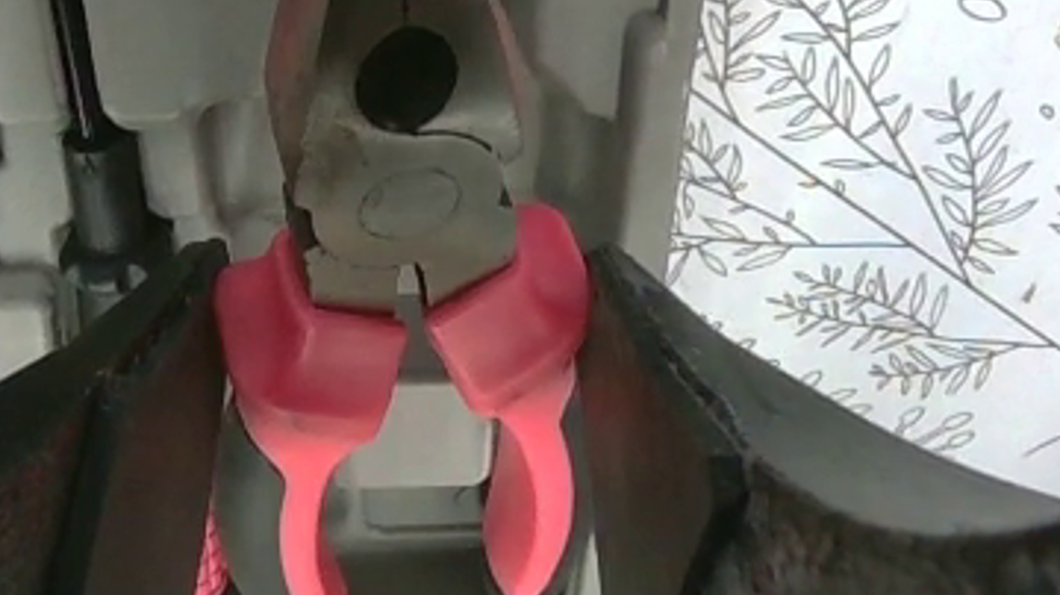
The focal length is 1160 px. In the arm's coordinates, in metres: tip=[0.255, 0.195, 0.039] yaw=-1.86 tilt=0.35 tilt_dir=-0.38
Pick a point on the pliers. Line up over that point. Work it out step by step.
Pliers: at (393, 63)
Going straight down, the gripper lands at: (402, 272)
Error right in the image ≈ -0.001 m
Error up in the image ≈ 0.041 m
Image right, in the arm's axes = (cos(yaw), sin(yaw)) = (cos(-1.86), sin(-1.86)) = (-0.285, -0.958)
Image up, in the arm's axes = (-sin(yaw), cos(yaw)) = (0.958, -0.285)
Move = error right × image right + error up × image up = -0.001 × (-0.285, -0.958) + 0.041 × (0.958, -0.285) = (0.040, -0.011) m
Goal = tip + move = (0.255, 0.195) + (0.040, -0.011) = (0.295, 0.184) m
Distance to move = √(0.040² + (-0.011)²) = 0.041 m
Lined up before the move (within 0.02 m)? 0.041 ≥ 0.02, so no
